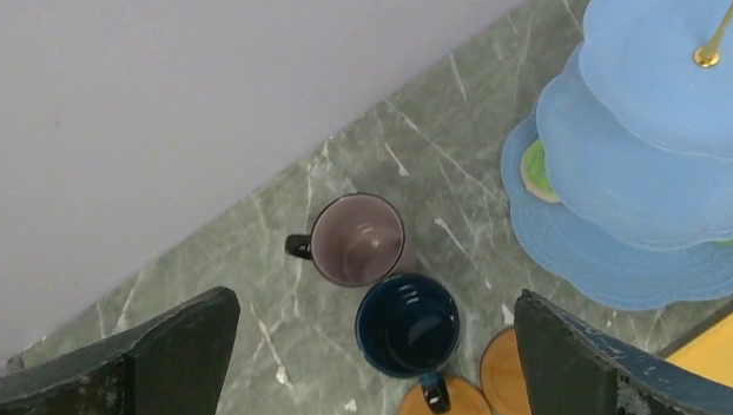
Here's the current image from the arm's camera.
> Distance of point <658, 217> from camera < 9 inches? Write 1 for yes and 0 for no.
0
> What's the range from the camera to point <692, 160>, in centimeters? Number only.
38.8
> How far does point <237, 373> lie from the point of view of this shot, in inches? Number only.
21.2
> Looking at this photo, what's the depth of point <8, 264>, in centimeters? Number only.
52.4
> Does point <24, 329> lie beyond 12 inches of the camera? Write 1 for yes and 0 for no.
1
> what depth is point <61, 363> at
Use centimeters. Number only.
9.1
